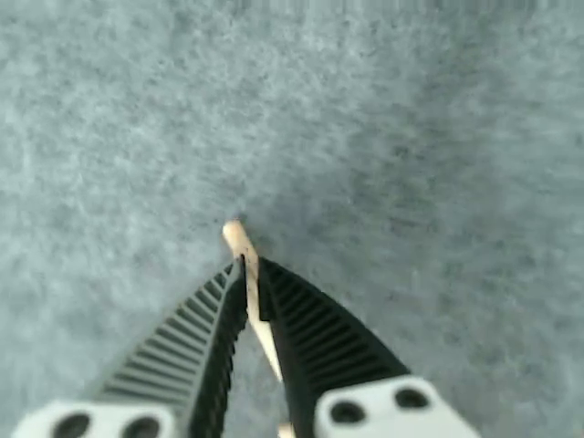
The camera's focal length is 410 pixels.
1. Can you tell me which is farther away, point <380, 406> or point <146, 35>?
point <146, 35>
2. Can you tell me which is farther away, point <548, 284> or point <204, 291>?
point <548, 284>
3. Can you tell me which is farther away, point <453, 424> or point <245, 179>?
point <245, 179>
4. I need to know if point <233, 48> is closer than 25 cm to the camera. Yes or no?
yes
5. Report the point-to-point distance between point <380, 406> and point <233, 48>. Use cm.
9.6 cm
